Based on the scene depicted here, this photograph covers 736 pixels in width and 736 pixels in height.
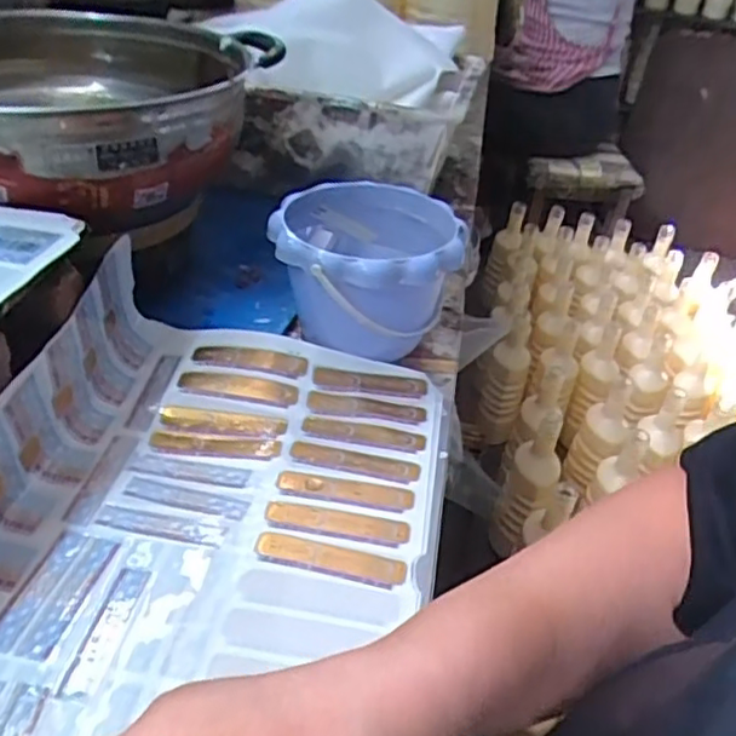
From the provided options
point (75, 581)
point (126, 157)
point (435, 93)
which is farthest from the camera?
point (435, 93)

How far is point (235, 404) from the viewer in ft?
1.830

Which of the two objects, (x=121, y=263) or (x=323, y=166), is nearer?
(x=121, y=263)

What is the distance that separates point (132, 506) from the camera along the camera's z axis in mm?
473

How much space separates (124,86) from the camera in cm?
73.6

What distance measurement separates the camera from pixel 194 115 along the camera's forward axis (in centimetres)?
53.6

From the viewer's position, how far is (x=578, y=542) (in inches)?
12.83

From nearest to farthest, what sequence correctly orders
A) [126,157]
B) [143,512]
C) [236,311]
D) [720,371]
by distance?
[143,512] → [126,157] → [236,311] → [720,371]

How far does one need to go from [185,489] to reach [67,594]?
100mm

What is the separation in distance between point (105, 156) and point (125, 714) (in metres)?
0.354

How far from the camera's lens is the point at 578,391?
1333mm

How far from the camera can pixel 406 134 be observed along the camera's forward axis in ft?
2.490

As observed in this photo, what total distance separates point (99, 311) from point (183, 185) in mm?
124

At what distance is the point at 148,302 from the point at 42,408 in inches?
6.34

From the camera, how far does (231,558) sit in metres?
0.447

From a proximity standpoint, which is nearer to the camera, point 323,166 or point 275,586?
point 275,586

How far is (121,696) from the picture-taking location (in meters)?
0.372

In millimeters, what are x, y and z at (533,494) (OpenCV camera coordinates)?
(239, 183, 1065)

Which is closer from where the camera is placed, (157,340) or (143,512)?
(143,512)

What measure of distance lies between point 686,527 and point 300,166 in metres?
0.624

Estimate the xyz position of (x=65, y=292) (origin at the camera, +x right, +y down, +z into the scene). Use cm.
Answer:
(-19.7, -4.9, 48.0)

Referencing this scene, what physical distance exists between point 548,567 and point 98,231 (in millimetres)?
415

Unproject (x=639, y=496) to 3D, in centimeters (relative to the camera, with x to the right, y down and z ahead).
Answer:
(12.9, 6.1, 34.9)
